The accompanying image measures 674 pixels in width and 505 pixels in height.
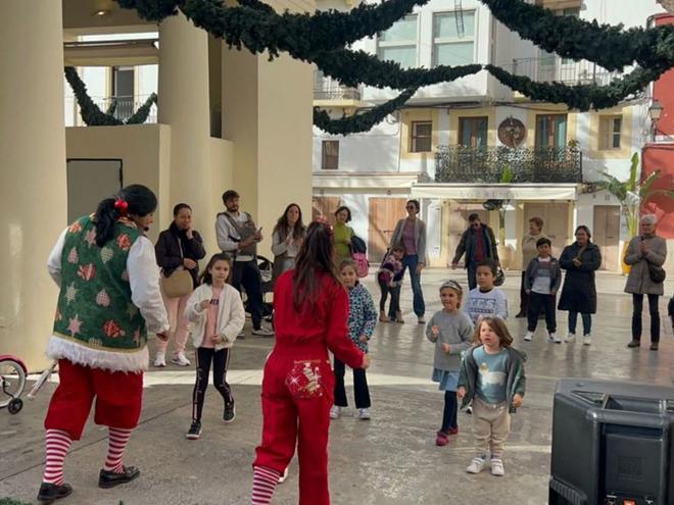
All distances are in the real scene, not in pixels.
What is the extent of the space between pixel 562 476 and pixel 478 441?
4.82 ft

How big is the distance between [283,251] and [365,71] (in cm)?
274

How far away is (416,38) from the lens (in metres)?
28.5

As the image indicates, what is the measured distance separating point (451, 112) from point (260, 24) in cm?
2286

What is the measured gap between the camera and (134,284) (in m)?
4.31

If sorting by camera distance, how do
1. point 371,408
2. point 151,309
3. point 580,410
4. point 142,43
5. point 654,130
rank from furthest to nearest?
1. point 654,130
2. point 142,43
3. point 371,408
4. point 151,309
5. point 580,410

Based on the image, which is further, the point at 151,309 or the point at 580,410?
the point at 151,309

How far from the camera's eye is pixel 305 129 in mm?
13438

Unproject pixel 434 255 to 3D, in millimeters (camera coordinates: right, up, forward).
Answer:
(3567, -112, 28350)

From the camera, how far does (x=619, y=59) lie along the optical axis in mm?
5668

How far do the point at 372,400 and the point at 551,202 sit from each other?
2180 cm

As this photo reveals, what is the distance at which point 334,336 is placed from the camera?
3.90m

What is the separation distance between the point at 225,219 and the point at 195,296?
3647 mm

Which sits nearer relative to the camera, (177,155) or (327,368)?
(327,368)

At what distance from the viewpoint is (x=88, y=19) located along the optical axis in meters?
12.6

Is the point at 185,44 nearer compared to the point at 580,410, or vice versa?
the point at 580,410

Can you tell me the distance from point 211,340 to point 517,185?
22.1 m

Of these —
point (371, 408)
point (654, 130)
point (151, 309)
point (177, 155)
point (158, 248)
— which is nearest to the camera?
point (151, 309)

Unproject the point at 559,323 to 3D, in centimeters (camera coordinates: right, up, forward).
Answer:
(351, -113, 1218)

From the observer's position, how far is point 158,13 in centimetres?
641

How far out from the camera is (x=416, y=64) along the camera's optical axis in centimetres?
2886

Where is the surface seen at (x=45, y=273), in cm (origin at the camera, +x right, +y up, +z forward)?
(-272, -20, 739)

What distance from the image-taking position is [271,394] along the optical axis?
12.7 feet
